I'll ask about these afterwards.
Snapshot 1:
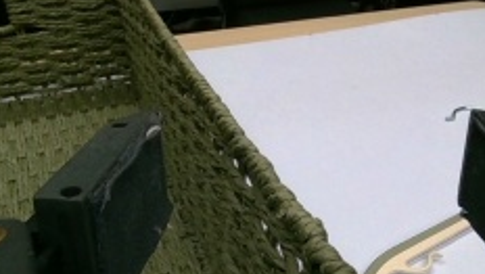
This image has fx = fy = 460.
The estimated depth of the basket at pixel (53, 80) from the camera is 41.8 centimetres.
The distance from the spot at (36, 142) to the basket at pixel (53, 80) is 7.7 centimetres.
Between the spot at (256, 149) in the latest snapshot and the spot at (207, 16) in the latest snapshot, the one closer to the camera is the spot at (256, 149) in the latest snapshot.
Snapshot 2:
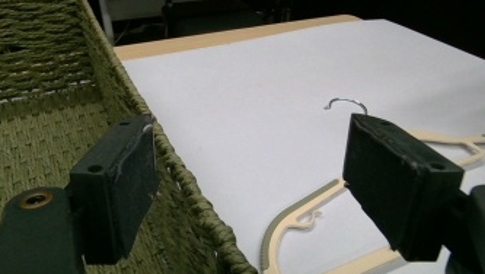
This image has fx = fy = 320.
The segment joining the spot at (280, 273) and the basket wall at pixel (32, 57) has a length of 34.3 centimetres.
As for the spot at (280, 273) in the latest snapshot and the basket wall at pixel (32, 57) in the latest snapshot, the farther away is the basket wall at pixel (32, 57) in the latest snapshot.
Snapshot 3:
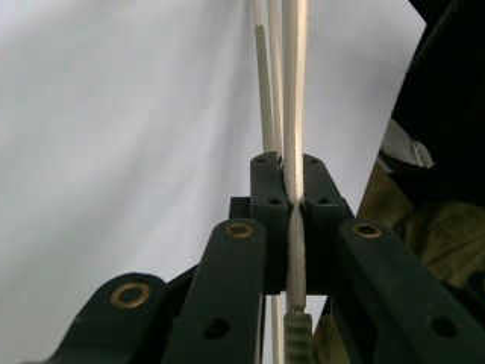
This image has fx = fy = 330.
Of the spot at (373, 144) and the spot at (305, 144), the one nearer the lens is the spot at (305, 144).
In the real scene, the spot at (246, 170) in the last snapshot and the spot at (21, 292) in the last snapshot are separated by 12.3 centimetres, point to point.
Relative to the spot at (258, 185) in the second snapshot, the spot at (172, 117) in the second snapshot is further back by 7.2 centimetres.
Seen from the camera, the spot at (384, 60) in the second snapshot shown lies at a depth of 54.0 centimetres.
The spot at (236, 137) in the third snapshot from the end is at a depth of 16.4 centimetres.
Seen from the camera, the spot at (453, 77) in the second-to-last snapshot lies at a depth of 51.1 centimetres.
